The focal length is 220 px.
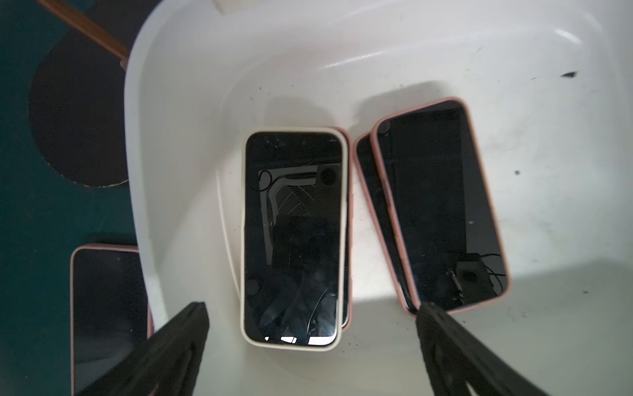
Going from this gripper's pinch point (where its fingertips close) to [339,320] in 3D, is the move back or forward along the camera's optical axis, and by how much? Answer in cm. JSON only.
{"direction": "forward", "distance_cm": 6.3}

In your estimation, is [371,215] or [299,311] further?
[371,215]

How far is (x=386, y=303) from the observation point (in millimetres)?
192

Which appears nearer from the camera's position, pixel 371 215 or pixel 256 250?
pixel 256 250

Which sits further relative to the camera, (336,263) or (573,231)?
(573,231)

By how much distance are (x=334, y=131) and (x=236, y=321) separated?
0.508ft

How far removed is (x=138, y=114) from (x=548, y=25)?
29.3 cm

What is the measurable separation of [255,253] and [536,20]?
0.886 feet

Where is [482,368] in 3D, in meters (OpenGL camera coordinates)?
(0.048, -0.047, -0.062)

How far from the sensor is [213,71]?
152 millimetres

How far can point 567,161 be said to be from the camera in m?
0.180

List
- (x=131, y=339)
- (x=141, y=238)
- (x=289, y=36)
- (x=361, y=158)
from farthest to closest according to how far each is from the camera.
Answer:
(x=131, y=339), (x=361, y=158), (x=289, y=36), (x=141, y=238)

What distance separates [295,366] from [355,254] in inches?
4.05

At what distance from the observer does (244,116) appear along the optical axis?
0.191 metres

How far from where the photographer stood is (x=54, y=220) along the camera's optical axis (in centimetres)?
20.7

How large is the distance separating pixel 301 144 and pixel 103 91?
0.173 m

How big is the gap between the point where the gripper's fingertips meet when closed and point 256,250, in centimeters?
7.6

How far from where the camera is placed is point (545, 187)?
181 millimetres

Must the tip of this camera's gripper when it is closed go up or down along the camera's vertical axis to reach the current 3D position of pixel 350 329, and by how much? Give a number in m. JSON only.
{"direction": "down", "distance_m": 0.062}

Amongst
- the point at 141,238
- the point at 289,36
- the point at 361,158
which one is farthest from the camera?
the point at 361,158

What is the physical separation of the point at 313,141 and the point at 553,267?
0.725 feet

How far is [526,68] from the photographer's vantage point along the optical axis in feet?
0.586

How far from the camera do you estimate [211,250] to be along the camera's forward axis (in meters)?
0.165

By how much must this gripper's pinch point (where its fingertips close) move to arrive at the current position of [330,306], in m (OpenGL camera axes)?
(0.012, -0.026, -0.063)

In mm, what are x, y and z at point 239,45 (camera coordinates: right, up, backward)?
(-49, 91, -148)

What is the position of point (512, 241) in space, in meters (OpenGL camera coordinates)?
(0.166, -0.039, -0.185)

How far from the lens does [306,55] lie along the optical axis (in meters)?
0.172
